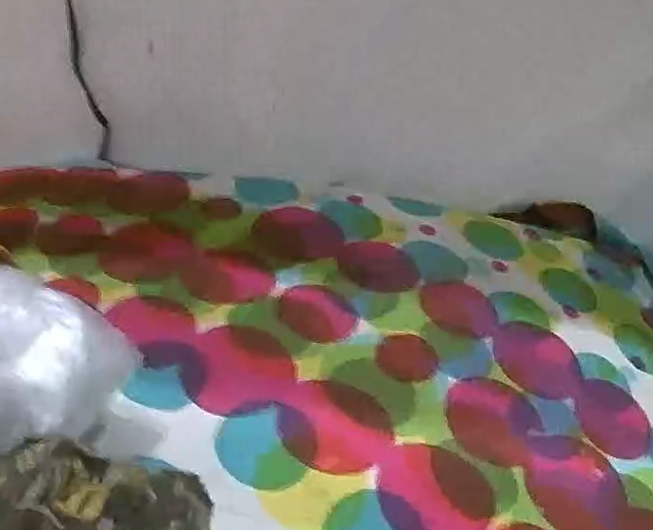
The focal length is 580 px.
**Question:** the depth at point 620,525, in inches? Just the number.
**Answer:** 5.1

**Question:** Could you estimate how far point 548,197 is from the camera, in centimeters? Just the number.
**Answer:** 23.9

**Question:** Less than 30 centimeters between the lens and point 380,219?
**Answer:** yes

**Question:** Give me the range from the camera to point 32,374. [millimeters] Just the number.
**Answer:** 97

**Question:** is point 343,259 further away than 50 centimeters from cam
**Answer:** no

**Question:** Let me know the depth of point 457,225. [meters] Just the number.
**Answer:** 0.226

